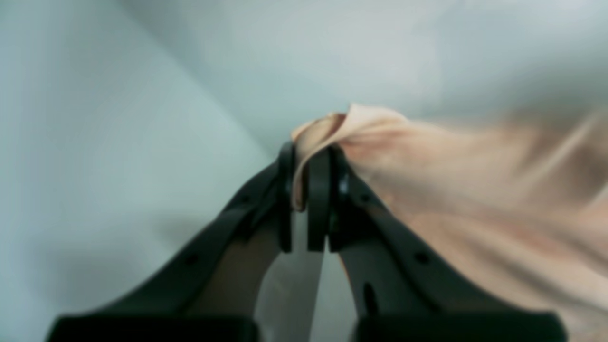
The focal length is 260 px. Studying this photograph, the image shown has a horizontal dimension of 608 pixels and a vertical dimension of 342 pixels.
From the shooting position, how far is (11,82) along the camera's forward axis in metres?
0.305

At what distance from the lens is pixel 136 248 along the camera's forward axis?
1.306 feet

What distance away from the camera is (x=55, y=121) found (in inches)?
13.15
